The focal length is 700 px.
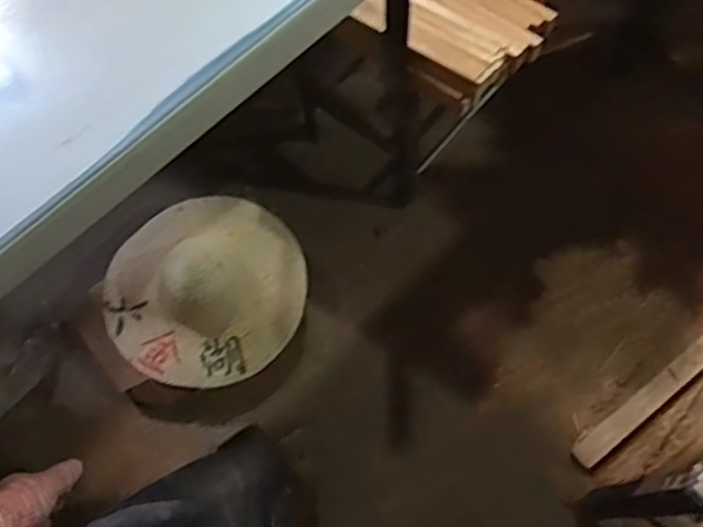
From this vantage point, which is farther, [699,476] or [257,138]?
[257,138]

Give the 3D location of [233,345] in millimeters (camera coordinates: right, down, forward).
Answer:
(-244, 169, 1451)

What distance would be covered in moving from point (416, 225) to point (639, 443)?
64.6 centimetres

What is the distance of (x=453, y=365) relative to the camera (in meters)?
1.515

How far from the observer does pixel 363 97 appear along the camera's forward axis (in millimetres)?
1608

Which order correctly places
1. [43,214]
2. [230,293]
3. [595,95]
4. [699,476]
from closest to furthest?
1. [43,214]
2. [699,476]
3. [230,293]
4. [595,95]

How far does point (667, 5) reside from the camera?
62.77 inches

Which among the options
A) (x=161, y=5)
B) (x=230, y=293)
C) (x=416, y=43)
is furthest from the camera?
(x=230, y=293)

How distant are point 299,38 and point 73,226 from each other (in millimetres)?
296

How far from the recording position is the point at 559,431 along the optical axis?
57.09 inches

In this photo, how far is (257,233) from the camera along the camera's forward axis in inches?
59.23

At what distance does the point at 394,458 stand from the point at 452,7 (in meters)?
0.907

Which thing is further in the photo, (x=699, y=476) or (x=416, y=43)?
(x=416, y=43)

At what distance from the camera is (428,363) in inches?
59.84

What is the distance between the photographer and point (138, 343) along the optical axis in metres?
1.448

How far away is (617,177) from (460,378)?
0.598 meters

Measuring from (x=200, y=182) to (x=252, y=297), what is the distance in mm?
392

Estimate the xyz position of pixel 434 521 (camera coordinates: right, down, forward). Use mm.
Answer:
(173, 537, 1465)

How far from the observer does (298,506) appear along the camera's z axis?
4.874ft

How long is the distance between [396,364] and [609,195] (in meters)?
0.627

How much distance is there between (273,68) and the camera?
0.738m

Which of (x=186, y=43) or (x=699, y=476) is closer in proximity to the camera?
(x=699, y=476)

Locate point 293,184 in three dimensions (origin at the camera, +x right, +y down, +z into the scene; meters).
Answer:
(-0.141, -0.192, 1.698)
